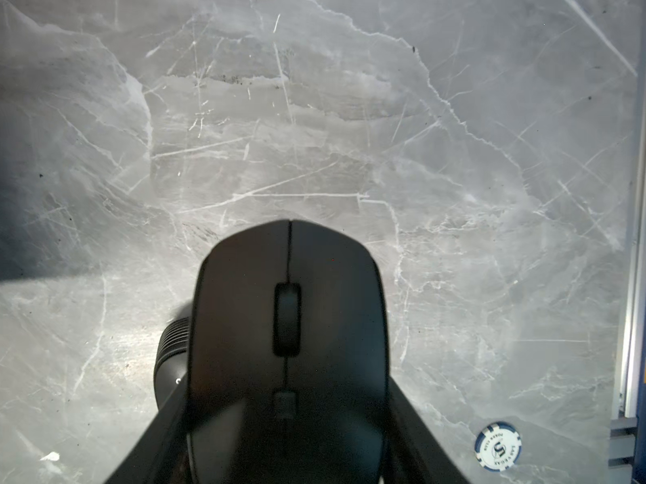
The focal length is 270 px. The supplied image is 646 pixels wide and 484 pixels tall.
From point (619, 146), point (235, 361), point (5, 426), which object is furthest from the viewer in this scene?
point (619, 146)

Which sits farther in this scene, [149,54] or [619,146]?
[619,146]

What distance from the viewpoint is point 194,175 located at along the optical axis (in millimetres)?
186

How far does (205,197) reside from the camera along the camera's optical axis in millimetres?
189

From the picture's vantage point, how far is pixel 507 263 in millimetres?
230

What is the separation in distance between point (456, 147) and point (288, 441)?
0.214 meters

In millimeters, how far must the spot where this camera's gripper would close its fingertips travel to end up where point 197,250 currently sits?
136

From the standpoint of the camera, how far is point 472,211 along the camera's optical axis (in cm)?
22.0

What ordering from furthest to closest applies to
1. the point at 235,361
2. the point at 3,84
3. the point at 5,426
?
the point at 5,426 > the point at 3,84 > the point at 235,361

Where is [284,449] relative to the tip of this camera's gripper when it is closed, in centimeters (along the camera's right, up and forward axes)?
(-0.3, 0.2, -2.9)

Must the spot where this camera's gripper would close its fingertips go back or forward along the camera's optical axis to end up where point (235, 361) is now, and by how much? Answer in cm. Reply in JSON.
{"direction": "back", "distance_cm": 2.8}

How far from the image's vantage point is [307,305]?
71 mm

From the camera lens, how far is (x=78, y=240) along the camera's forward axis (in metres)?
0.180

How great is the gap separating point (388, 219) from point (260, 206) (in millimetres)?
97

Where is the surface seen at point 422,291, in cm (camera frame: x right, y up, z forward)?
(7.8, -3.7, 22.2)

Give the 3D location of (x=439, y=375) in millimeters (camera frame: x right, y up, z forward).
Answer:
(94, -102, 233)

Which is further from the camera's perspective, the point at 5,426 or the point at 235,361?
the point at 5,426

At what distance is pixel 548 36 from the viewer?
213 millimetres

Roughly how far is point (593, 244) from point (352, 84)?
0.231 metres

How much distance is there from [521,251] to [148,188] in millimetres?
289

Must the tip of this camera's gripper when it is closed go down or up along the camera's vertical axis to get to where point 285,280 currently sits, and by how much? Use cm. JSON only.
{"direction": "up", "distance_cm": 4.0}

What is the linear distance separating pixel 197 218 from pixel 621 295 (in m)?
0.351

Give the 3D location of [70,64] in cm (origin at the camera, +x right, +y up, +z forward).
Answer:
(-16.8, 11.0, 16.6)

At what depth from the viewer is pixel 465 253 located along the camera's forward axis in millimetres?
224

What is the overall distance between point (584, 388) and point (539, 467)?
0.076 meters

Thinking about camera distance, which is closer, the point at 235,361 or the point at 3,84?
the point at 235,361

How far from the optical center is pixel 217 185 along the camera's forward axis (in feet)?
0.622
